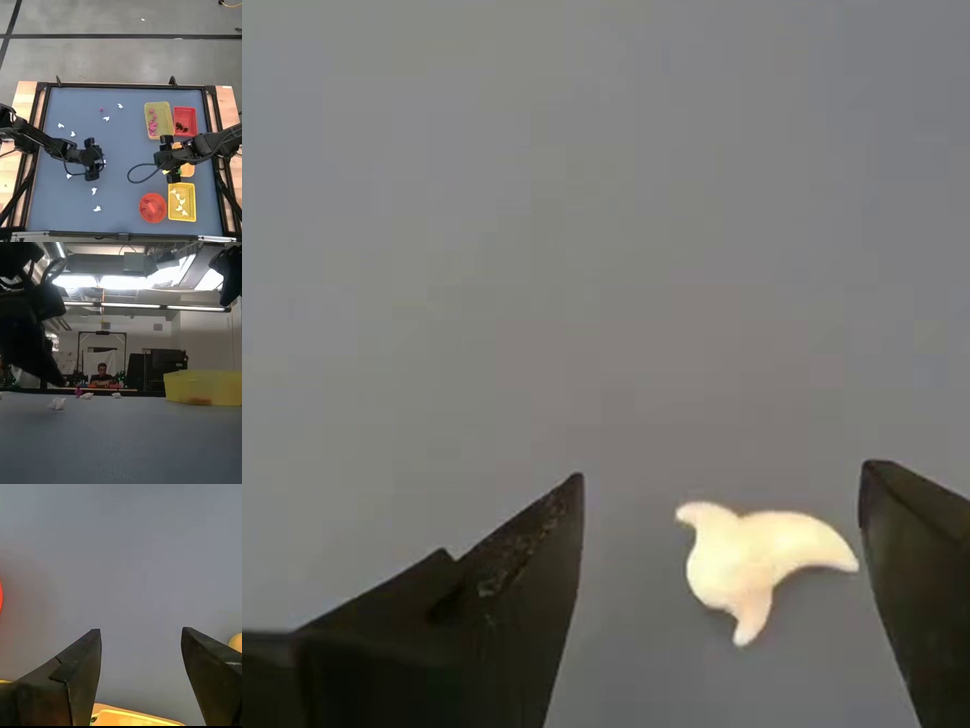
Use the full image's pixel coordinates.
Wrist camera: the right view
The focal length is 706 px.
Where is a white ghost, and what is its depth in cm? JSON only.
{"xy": [760, 563], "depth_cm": 12.6}
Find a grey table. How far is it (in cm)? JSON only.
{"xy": [636, 211], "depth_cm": 16.8}
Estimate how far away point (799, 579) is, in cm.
13.3
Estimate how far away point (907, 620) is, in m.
0.088
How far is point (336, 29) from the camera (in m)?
0.196
